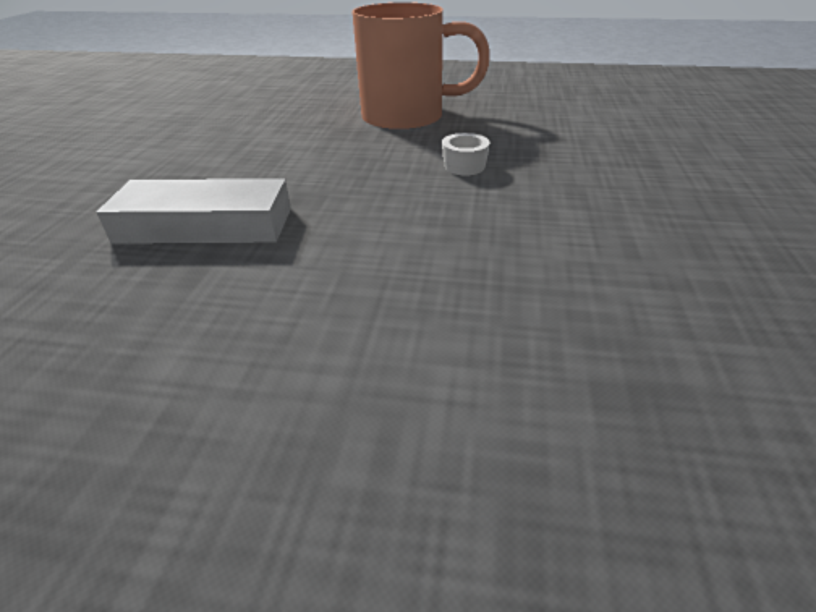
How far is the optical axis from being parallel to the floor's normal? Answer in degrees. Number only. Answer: 50
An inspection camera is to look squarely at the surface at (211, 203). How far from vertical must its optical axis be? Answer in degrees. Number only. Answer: 1
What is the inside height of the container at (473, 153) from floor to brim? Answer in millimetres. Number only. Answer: 14
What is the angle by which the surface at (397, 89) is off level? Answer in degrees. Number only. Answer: 90
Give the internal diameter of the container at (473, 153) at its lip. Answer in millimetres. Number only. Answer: 23
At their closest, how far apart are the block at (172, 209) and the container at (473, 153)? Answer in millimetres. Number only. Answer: 111
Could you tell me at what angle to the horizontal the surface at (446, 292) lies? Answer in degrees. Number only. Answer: 0
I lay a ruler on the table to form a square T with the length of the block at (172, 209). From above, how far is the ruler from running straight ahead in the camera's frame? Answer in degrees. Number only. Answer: 2
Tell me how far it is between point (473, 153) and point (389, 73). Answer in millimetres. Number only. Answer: 114
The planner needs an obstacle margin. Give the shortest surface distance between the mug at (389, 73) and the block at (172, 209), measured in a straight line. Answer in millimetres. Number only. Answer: 146
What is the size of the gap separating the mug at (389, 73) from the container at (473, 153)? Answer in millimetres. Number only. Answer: 70
